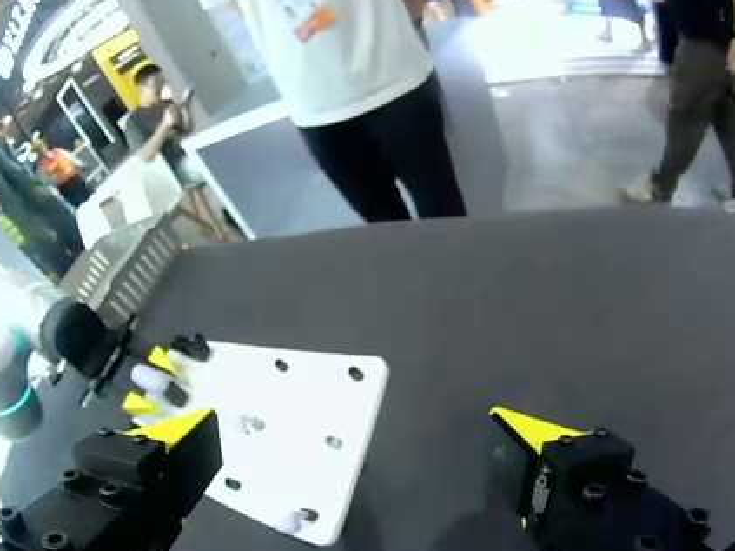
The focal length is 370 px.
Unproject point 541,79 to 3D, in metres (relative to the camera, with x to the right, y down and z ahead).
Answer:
(1.198, -1.375, 2.088)

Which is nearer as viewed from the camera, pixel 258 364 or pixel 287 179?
pixel 258 364

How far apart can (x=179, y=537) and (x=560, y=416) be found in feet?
1.12

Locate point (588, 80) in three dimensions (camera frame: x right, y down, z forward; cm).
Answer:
(147.8, -132.9, 190.0)

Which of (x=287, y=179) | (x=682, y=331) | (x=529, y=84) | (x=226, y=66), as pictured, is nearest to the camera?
(x=682, y=331)

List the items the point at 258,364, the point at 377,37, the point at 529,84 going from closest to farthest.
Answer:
1. the point at 258,364
2. the point at 377,37
3. the point at 529,84

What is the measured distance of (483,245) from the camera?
13.83 inches

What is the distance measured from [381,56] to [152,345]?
0.68m

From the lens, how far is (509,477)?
86 mm

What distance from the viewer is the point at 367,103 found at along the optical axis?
0.73 m

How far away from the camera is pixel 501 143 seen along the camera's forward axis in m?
1.72

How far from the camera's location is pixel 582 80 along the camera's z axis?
191.6 centimetres

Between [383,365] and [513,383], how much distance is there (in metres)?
0.11

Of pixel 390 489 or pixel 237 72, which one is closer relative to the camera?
pixel 390 489

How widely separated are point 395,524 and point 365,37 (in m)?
0.77

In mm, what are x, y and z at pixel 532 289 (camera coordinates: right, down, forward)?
(141, 11, 293)

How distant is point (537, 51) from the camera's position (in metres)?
2.17

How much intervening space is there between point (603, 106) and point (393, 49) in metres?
1.72

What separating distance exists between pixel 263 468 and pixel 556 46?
308.3 centimetres

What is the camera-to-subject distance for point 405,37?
2.160 feet

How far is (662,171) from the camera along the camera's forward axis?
3.865ft

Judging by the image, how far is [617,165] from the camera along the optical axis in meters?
1.31
